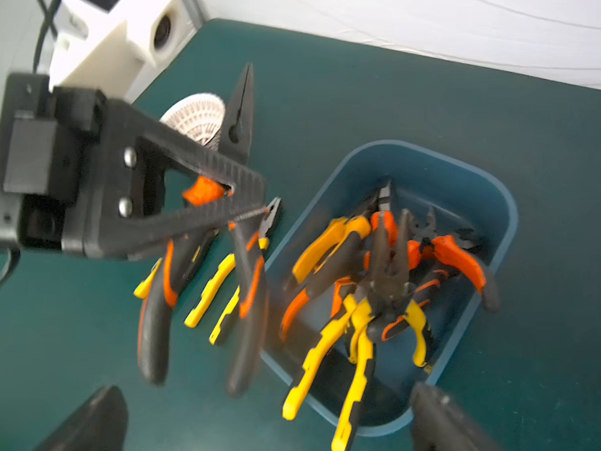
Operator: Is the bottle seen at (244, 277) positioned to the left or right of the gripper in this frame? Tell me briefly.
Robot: The camera can't see the bottle from here.
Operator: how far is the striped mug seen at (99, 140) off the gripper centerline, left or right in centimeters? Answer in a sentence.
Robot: I can't tell, because I don't see any striped mug.
